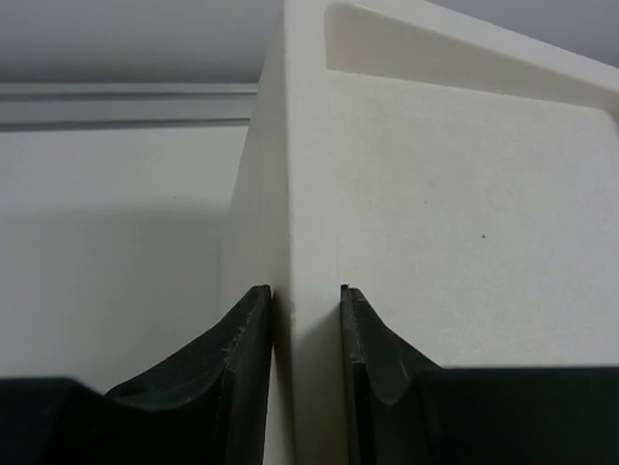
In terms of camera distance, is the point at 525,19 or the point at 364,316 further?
the point at 525,19

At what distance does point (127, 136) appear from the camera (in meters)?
0.381

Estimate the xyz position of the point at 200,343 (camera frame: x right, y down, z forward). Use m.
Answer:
(-0.022, 0.023, 0.099)

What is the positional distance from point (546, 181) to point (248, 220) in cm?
13.1

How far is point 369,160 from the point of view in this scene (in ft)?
0.597

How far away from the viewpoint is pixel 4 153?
0.356 meters

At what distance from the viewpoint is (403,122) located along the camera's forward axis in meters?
0.194

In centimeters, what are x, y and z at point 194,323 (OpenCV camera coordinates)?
(-8.4, 6.6, 35.4)

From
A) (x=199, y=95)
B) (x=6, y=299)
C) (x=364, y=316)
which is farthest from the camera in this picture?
(x=199, y=95)

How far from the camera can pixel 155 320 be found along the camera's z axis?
0.348m

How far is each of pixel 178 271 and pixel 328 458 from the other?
0.903ft

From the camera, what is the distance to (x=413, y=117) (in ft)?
0.645

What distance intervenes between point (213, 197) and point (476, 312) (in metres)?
0.255

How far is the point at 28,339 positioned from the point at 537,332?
12.28 inches

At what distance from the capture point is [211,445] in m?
0.071

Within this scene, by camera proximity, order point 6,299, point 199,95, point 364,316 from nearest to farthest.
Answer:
point 364,316
point 6,299
point 199,95

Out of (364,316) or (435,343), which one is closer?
(364,316)

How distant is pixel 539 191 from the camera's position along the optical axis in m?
0.205

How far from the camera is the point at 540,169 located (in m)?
0.209

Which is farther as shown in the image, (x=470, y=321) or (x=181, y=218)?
(x=181, y=218)

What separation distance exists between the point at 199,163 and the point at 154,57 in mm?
115

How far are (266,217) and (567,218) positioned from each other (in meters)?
0.136

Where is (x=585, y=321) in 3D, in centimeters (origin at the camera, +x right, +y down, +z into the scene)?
(11.1, 3.6, 18.9)
